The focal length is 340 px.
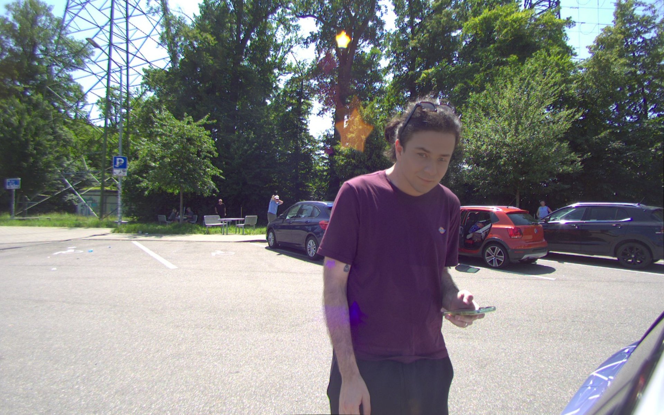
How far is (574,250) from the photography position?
9.47 m

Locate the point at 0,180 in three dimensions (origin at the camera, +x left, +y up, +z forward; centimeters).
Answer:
(2520, 173, 2645)

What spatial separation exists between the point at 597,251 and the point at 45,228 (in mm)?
24356

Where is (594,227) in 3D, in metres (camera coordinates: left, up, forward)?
(-7.00, -0.60, 9.01)

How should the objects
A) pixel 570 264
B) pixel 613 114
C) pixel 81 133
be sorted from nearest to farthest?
1. pixel 570 264
2. pixel 613 114
3. pixel 81 133

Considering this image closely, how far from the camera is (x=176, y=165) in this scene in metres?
18.2

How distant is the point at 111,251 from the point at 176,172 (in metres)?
8.25

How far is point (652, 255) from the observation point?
8.17m

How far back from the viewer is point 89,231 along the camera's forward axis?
16.8m

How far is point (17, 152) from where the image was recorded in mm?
26039

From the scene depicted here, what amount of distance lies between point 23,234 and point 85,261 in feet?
32.8

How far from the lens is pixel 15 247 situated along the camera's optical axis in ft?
37.5

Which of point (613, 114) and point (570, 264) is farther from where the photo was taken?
point (613, 114)

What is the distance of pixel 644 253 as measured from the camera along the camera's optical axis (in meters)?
8.26

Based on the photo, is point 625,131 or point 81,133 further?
point 81,133

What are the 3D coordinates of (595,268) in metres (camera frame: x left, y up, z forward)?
(-6.46, -1.50, 8.27)

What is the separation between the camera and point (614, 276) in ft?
23.5

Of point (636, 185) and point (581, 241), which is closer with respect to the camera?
point (581, 241)

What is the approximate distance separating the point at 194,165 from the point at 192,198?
38.8ft

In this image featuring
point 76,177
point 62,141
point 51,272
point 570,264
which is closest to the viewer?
point 51,272

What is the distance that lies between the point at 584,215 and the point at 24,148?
35631mm

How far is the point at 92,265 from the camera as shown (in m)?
8.07

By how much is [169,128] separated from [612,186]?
24.1 m
